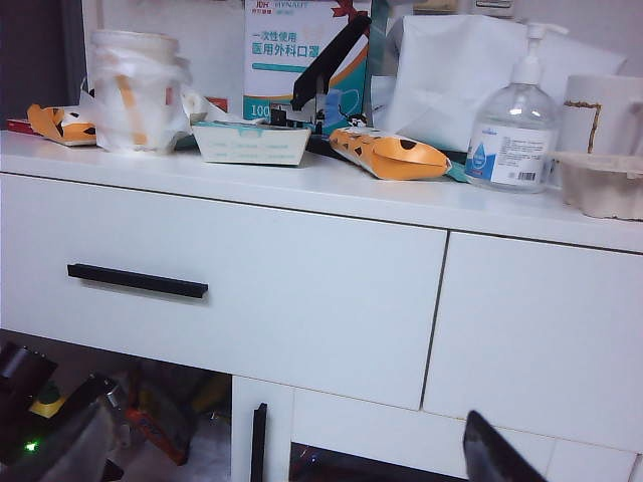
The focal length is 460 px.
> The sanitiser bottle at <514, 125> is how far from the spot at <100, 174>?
Approximately 16.1 inches.
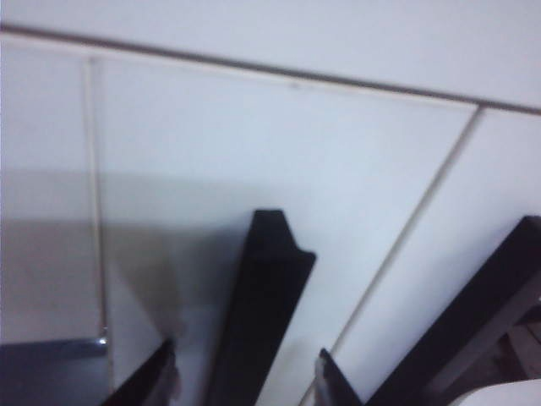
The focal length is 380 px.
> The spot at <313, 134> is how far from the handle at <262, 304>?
Approximately 1.4 inches.
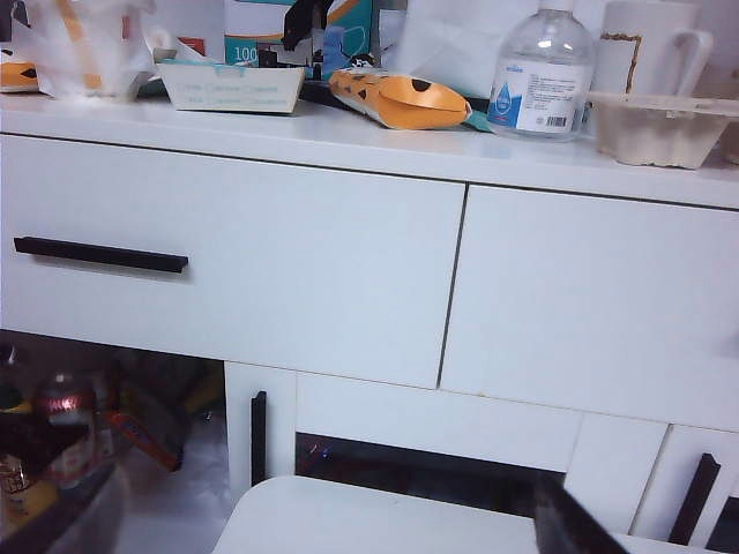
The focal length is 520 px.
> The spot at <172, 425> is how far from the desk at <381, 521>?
Approximately 21.8 inches.
